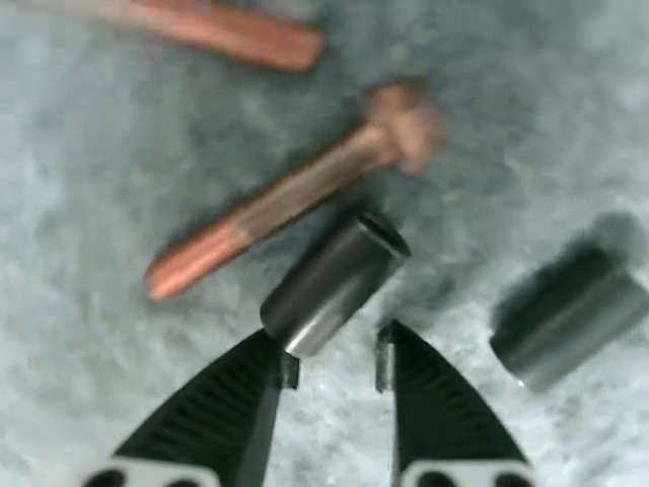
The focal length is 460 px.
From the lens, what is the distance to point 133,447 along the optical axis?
7.7 cm

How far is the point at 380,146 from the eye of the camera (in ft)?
0.333

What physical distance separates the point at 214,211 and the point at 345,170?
36 mm

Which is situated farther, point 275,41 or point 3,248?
point 3,248

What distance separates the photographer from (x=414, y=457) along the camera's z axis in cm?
8.3

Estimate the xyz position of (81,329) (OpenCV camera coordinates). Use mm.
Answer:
(-73, 24, 131)

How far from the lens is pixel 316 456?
0.148m

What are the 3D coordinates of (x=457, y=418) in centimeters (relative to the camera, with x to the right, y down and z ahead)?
(2.4, 3.5, 9.2)

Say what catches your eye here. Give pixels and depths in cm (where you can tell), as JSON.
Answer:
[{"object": "sleeve", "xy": [335, 279]}, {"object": "bolt", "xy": [294, 192], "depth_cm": 10.6}]

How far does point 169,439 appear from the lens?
8.0 centimetres

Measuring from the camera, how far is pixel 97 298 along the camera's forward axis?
127mm

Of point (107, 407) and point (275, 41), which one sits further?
point (107, 407)

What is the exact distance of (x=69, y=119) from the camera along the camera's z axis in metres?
0.106

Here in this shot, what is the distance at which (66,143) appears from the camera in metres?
0.108

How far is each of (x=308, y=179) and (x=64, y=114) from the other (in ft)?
0.191

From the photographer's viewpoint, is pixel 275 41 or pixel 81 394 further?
pixel 81 394
